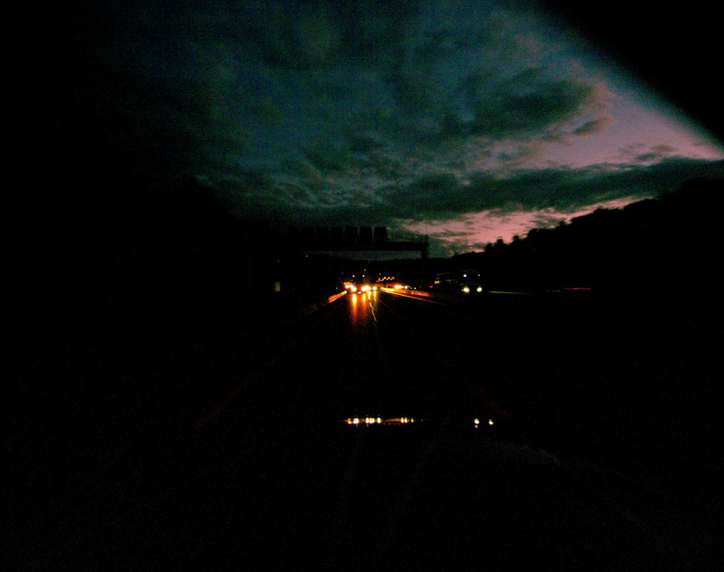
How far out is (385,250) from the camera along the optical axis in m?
31.3

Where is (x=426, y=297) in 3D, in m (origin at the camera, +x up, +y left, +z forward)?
(-0.79, -5.41, 21.90)

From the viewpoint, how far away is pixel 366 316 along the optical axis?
13.1 meters

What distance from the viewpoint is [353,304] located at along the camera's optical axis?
21195mm

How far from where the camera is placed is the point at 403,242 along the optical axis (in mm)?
30656

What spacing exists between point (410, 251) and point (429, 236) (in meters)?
2.83

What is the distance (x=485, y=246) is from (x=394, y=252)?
5671cm

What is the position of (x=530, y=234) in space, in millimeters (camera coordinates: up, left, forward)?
(12925, -40180, 60975)

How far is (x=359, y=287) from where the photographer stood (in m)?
48.3

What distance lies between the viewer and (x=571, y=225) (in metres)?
49.1

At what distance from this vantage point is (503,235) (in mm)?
68898

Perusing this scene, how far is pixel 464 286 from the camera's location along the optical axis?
39.2 meters

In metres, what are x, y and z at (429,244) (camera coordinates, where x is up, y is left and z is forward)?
(5.34, -8.00, 30.73)

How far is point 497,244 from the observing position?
2739 inches
